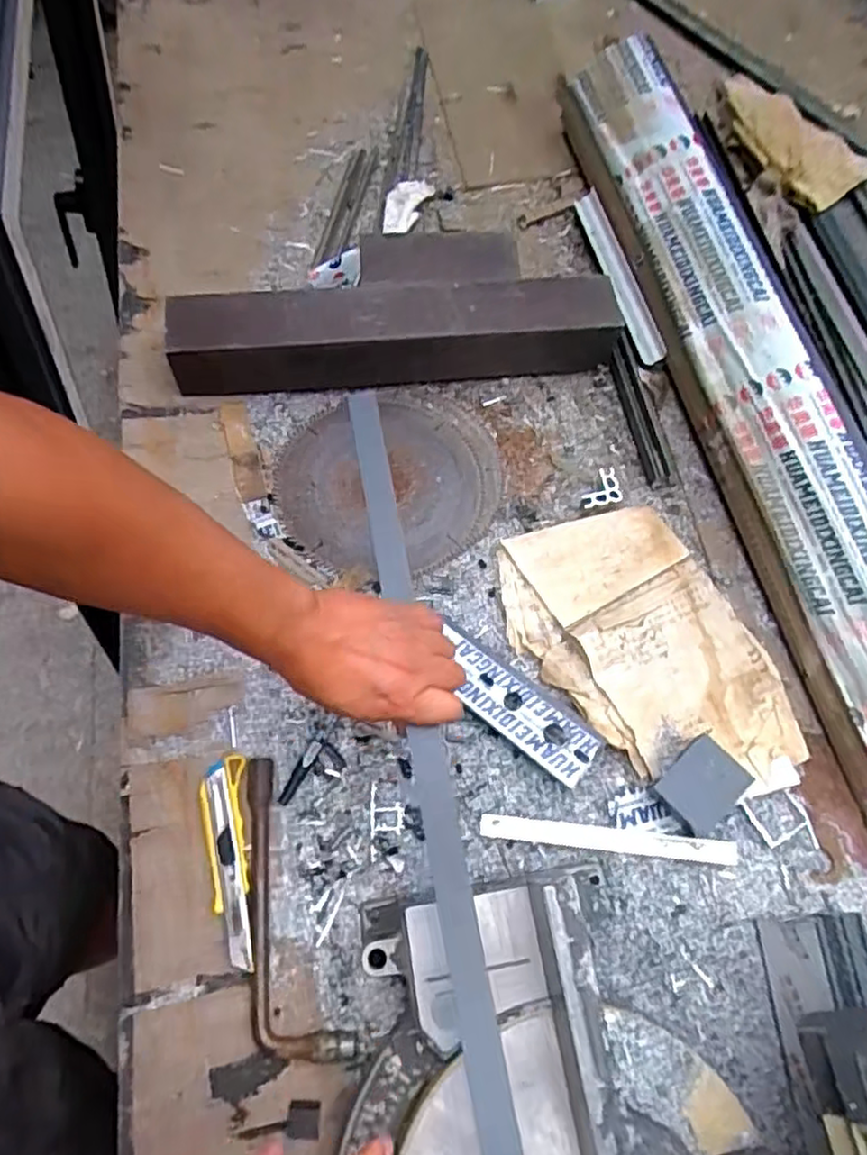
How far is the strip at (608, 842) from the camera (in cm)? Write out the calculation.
Edges: (479, 824), (737, 854)
Physical size ≈ 24.5 cm
Size in pixels = √((737 - 479)² + (854 - 824)²) = 260 px
Focal length ≈ 700 px
Distance from the camera = focal length × physical size / size in pixels = 700 × 24.5 / 260 = 66.0 cm
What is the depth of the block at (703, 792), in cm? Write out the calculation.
Edges: (730, 755), (674, 816)
Physical size ≈ 7.8 cm
Size in pixels = √((730 - 674)² + (816 - 755)²) = 83 px
Distance from the camera = focal length × physical size / size in pixels = 700 × 7.8 / 83 = 65.8 cm
